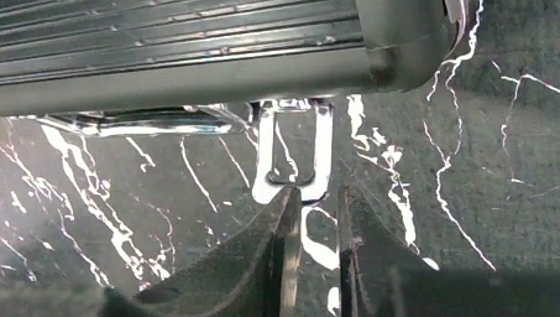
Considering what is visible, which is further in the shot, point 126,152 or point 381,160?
point 126,152

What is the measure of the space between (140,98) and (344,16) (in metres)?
0.071

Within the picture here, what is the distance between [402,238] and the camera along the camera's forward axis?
0.737 ft

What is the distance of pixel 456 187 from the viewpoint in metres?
0.199

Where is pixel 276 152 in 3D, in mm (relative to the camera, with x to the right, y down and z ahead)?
(-1, -3, 234)

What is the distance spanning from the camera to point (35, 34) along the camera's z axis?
165 mm

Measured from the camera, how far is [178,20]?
13.8 centimetres

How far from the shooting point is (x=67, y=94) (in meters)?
0.173

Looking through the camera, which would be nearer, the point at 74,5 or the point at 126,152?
the point at 74,5

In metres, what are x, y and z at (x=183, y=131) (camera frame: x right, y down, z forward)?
(-0.042, -0.012, 0.246)

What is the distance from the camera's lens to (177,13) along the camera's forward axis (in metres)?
0.136

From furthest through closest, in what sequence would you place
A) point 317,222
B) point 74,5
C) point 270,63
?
point 317,222 → point 74,5 → point 270,63

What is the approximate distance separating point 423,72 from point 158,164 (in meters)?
0.183

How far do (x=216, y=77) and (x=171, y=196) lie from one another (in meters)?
0.153

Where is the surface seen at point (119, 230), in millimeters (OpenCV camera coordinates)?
(-91, 41, 324)

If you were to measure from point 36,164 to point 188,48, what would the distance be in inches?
8.76

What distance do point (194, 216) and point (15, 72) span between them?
0.413ft

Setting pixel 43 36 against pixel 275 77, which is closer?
pixel 275 77

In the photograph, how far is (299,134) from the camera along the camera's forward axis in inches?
8.75

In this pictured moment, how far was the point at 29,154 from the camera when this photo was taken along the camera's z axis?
32.6 centimetres

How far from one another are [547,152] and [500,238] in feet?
0.141

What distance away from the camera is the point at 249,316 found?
71mm

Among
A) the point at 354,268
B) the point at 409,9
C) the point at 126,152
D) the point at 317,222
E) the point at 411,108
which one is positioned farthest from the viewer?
the point at 126,152
